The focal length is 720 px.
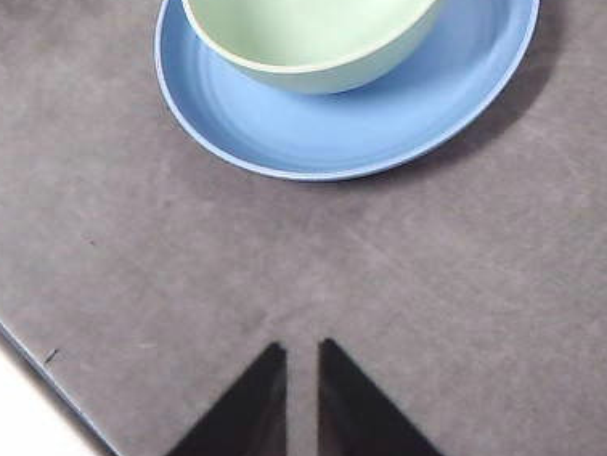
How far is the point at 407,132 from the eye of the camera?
35.1 cm

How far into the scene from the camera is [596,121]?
0.33 m

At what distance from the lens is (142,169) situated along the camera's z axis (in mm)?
393

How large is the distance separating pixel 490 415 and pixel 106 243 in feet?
0.68

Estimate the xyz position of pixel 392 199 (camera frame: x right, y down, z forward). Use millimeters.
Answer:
(43, -14, 346)

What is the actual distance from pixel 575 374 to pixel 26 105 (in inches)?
13.14

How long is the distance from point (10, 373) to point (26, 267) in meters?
0.06

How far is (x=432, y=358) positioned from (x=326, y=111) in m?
0.14

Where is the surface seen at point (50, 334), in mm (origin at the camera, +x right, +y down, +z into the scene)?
(-127, 53, 367)

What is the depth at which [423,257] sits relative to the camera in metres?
0.33

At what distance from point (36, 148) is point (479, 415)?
28.2cm

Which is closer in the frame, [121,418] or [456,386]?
[456,386]

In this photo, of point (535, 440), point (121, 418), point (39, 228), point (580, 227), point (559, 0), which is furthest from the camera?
point (39, 228)

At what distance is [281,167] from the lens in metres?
0.35

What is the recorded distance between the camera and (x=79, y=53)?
43.6 cm

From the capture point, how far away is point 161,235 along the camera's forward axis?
37.3 cm

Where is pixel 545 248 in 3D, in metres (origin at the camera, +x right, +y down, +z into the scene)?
(0.106, 0.009, 0.319)

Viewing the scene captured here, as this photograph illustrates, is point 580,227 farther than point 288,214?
No

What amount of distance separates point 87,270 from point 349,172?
14.8cm

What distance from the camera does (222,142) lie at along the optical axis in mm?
365

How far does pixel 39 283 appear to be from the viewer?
380 mm

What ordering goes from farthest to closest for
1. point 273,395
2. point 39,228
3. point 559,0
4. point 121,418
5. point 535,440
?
1. point 39,228
2. point 559,0
3. point 121,418
4. point 535,440
5. point 273,395

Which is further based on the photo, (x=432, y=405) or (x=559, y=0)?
(x=559, y=0)
